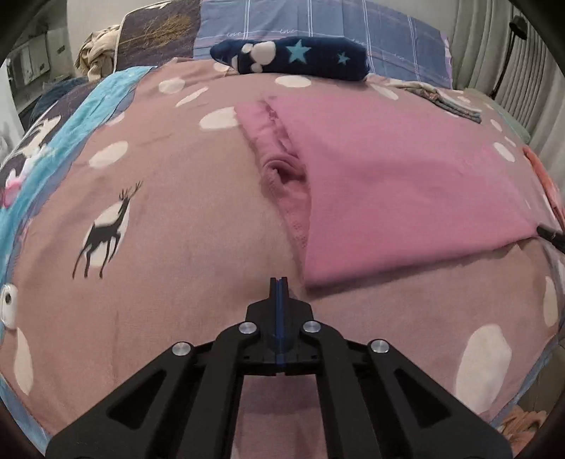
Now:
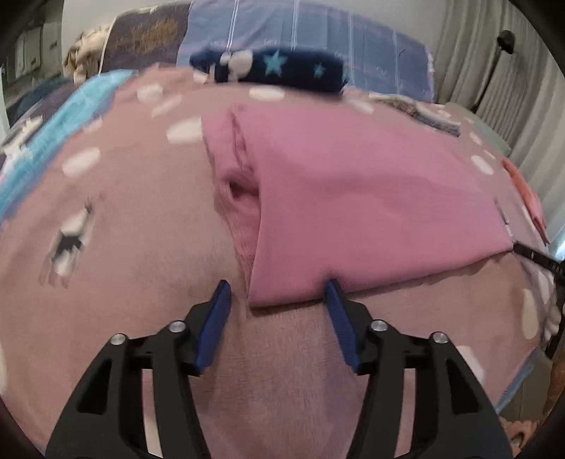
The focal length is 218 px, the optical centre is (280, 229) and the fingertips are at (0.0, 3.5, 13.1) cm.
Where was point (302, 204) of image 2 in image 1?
[348, 188]
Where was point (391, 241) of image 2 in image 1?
[429, 224]
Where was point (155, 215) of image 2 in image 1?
[199, 203]
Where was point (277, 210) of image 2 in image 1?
[324, 194]
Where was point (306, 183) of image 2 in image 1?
[348, 168]
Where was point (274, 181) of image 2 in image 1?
[319, 166]
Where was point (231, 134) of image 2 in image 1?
[269, 122]
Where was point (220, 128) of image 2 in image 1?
[256, 117]
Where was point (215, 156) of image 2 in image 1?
[256, 144]
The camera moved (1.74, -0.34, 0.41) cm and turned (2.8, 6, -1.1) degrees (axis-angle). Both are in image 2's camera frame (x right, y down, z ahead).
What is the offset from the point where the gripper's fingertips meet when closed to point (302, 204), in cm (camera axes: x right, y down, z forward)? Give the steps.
In image 1: (348, 188)
Lens distortion: too large to triangulate
Estimated depth ≈ 15.5 cm
Right of the camera = (x - centre x) · depth / focal length = (302 - 280) · 15.5 / 218 = 1.6 cm
Down from the camera = (y - centre y) · depth / focal length = (204 - 229) · 15.5 / 218 = -1.8 cm
From the fingertips = (right, down, depth) - fingertips = (1.6, -1.8, 15.5) - (0.0, 3.5, 13.1) = (1.6, -5.3, 2.4) cm
Is that point where the fingertips would close? no
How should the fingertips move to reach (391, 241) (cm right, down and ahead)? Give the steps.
In image 1: (429, 224)
Lens distortion: too large to triangulate
Estimated depth ≈ 14.6 cm
Right of the camera ≈ 8.3 cm
Down from the camera ≈ 0.9 cm
From the fingertips = (right, down, depth) - fingertips = (8.3, 0.9, 14.6) - (0.0, 3.5, 13.1) = (8.3, -2.6, 1.5) cm
Is that point where the fingertips would close? no
